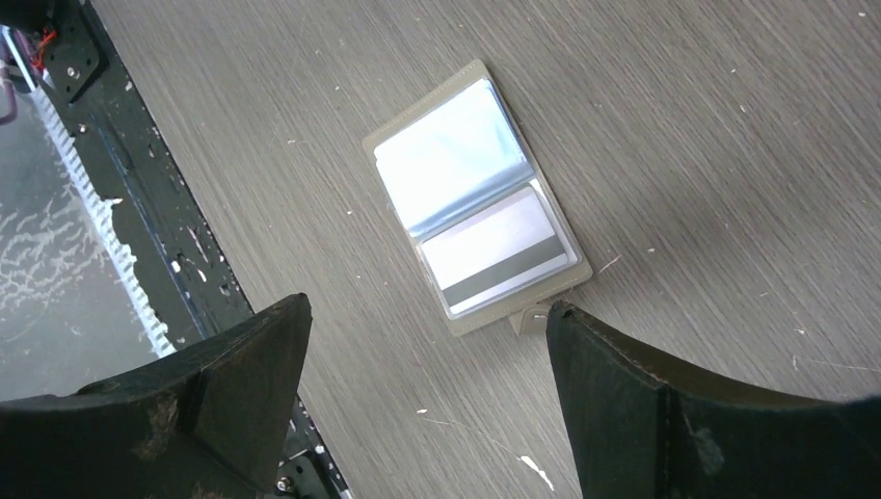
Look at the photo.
Operator: How far is the grey card holder at (497, 250) laterally from where the fingertips are?
Robot: right: 44 millimetres
Operator: How much distance separates the camera from the grey card holder at (497, 250)?
Robot: 293 millimetres
